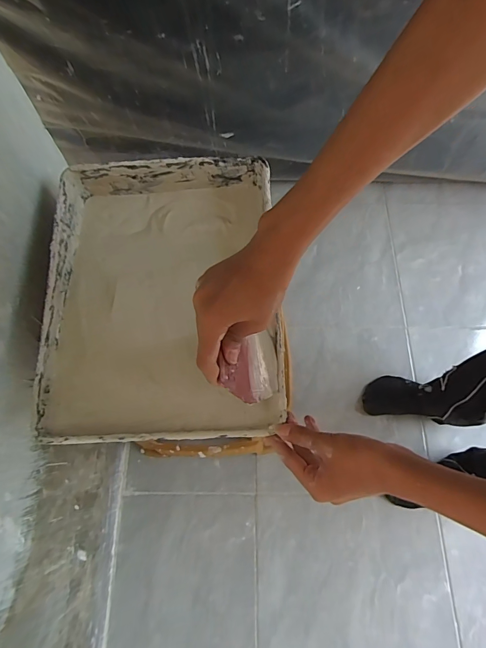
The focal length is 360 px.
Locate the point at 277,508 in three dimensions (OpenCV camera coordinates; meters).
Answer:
(0.075, 0.405, 0.797)

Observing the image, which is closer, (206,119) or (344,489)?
(344,489)

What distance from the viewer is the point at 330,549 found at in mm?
770

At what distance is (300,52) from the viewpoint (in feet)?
2.19

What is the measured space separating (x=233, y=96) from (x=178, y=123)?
146mm

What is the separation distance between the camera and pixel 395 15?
0.60 meters

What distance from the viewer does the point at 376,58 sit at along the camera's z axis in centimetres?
67.6

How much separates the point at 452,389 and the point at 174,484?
63.7 centimetres

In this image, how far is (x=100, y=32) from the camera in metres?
0.61

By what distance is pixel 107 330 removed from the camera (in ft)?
1.45

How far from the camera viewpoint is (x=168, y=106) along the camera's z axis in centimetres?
78.0

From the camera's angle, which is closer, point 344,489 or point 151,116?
point 344,489

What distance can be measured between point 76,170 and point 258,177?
0.24 meters

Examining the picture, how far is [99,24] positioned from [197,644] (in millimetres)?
1132

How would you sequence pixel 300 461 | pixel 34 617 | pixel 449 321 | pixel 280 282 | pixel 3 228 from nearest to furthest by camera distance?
1. pixel 280 282
2. pixel 300 461
3. pixel 3 228
4. pixel 34 617
5. pixel 449 321

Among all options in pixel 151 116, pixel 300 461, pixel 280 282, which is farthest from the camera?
pixel 151 116

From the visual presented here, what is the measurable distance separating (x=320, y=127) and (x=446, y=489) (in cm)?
82.2

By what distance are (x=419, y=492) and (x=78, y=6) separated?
79.2 centimetres

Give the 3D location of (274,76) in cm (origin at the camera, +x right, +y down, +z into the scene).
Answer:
(6.3, -49.0, 71.7)

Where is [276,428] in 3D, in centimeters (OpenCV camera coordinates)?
(3.5, 11.1, 38.3)

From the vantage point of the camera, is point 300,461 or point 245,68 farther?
point 245,68

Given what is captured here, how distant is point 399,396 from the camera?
826mm

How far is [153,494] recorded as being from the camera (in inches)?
31.96
